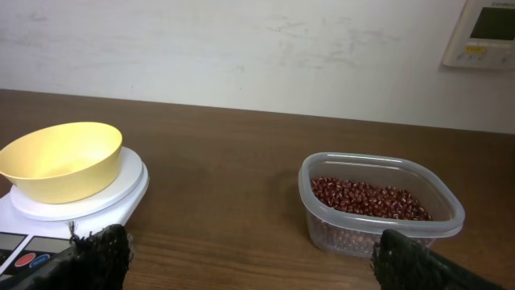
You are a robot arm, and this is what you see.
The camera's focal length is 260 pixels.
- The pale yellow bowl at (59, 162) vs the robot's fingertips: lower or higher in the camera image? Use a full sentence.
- The pale yellow bowl at (59, 162) is higher in the camera image.
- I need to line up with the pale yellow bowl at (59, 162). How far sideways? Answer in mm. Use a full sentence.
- The left/right gap between the gripper fingers and the pale yellow bowl at (59, 162) measures 252 mm to the left.
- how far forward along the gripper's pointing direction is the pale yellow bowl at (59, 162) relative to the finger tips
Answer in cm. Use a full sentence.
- For the fingertips to be even with the pale yellow bowl at (59, 162), the arm must advance 21.9 cm.
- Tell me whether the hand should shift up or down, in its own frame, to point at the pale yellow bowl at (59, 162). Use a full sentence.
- For pointing at the pale yellow bowl at (59, 162), the required vertical shift in the gripper frame is down.
